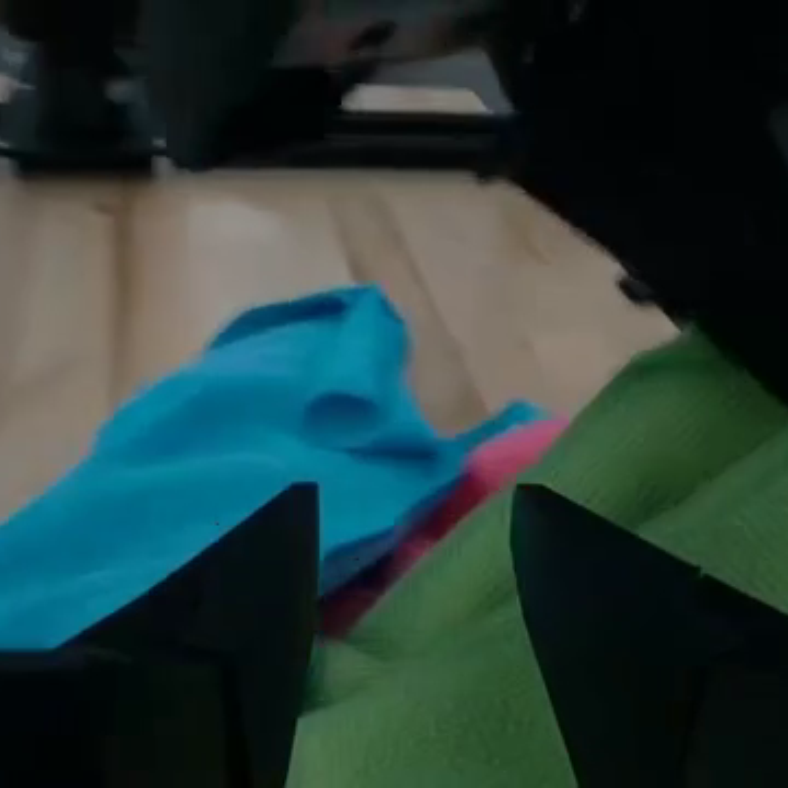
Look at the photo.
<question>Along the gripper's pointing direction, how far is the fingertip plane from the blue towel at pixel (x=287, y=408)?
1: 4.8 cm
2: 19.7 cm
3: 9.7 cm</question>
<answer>2</answer>
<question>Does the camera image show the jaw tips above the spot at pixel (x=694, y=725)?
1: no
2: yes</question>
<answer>2</answer>
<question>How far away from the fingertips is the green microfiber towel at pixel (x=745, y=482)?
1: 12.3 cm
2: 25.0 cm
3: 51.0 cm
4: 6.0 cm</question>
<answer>4</answer>
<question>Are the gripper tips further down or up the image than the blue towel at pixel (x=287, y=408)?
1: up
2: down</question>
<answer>2</answer>
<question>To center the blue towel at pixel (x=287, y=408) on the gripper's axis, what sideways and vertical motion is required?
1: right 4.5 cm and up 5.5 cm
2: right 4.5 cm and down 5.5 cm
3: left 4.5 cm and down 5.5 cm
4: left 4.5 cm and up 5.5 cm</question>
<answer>3</answer>
